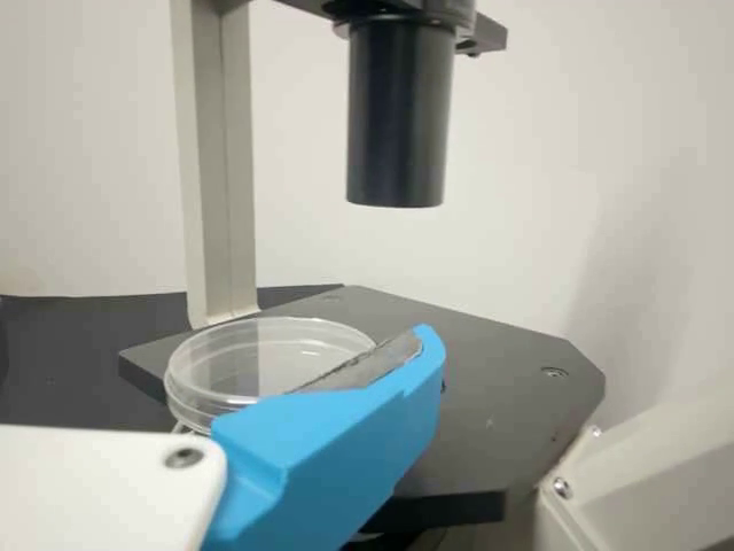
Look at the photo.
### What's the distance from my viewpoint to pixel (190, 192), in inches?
11.7 in

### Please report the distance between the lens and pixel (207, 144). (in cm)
29.2 cm

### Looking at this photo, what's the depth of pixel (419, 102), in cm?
19.8 cm

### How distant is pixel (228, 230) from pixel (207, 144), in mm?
52 mm

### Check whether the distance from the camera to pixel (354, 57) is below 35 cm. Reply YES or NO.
YES

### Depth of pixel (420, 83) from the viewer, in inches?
7.7 in

